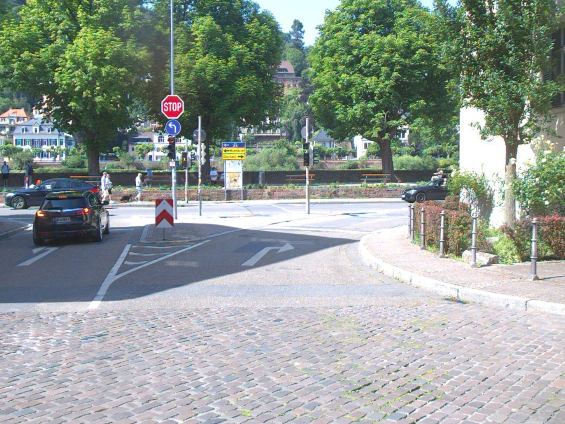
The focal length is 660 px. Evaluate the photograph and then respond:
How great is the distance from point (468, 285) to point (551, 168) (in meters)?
4.03

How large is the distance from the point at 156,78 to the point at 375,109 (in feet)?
55.4

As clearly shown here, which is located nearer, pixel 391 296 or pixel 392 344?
pixel 392 344

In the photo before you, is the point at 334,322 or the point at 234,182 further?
the point at 234,182

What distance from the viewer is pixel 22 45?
41.1 metres

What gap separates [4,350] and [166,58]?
3959 cm

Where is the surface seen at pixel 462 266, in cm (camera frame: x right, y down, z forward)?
(315, 91, 1167)

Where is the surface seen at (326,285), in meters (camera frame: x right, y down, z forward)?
(0.72, 1.13, 10.72)

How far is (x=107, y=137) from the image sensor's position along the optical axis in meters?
47.8

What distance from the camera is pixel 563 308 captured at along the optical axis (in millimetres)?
8354

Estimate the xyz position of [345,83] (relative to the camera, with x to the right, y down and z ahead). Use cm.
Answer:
(464, -894, 4842)

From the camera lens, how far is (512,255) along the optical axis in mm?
12547

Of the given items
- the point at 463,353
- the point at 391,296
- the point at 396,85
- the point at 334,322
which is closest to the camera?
the point at 463,353

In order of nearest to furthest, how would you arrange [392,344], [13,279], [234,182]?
1. [392,344]
2. [13,279]
3. [234,182]

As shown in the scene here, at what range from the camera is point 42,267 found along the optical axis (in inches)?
527

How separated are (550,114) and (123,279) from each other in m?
10.7

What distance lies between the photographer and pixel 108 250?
16.5m

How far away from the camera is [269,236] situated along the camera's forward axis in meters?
20.4

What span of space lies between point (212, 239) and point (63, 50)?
2889cm

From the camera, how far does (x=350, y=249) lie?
16.9 metres

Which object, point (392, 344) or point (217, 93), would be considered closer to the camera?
point (392, 344)

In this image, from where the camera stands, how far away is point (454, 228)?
13.3 m

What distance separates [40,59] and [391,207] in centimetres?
2532
